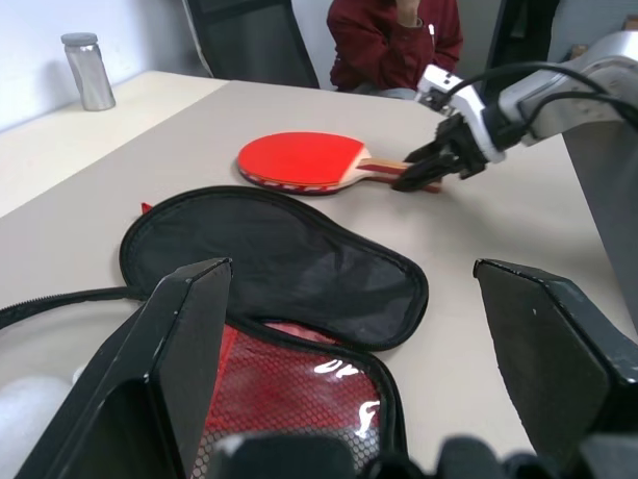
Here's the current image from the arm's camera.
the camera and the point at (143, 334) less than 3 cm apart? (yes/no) no
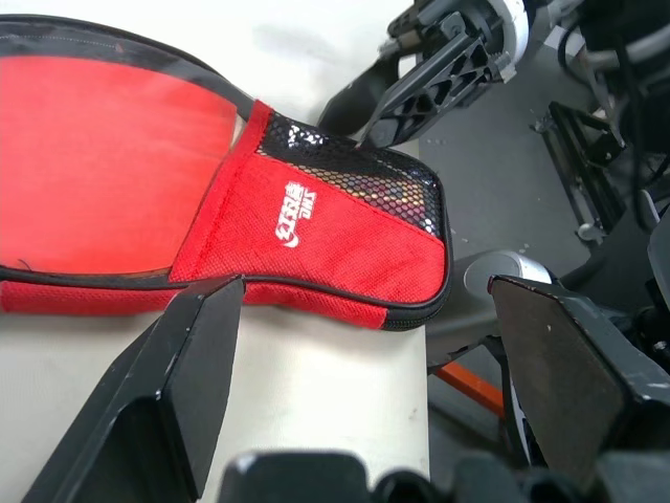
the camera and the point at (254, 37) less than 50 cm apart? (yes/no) yes
